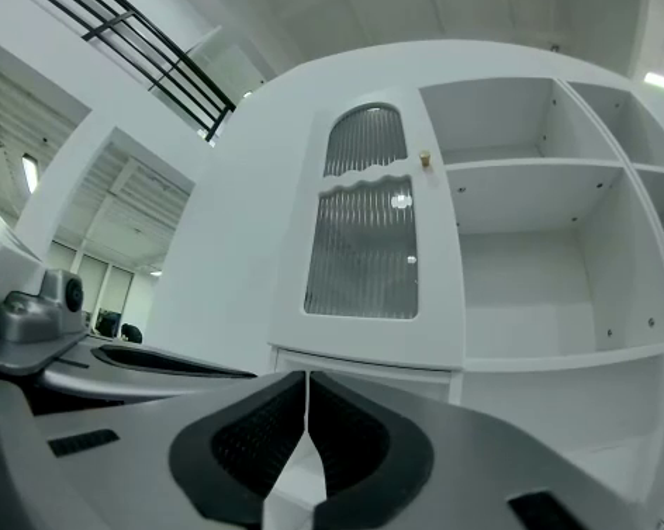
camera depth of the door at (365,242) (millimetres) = 351
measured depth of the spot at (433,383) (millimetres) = 246
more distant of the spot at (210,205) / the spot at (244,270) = spot at (210,205)
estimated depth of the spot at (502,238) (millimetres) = 478
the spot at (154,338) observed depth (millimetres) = 989
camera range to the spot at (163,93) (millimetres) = 1326
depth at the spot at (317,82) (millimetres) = 1248
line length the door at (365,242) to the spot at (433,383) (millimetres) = 232
